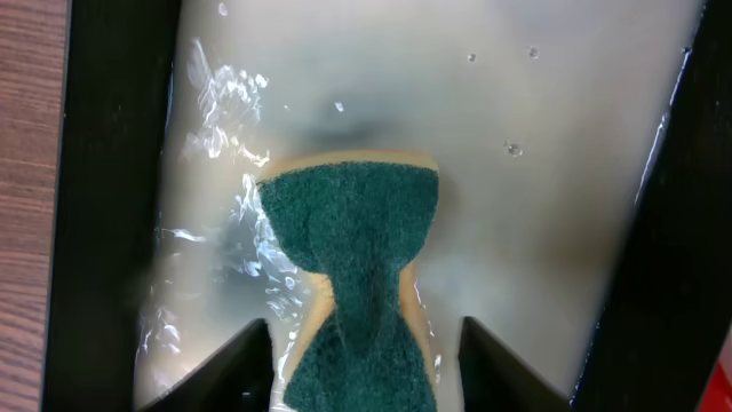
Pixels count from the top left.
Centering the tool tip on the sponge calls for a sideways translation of 0.4 centimeters left.
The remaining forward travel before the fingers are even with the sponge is 2.2 centimeters.
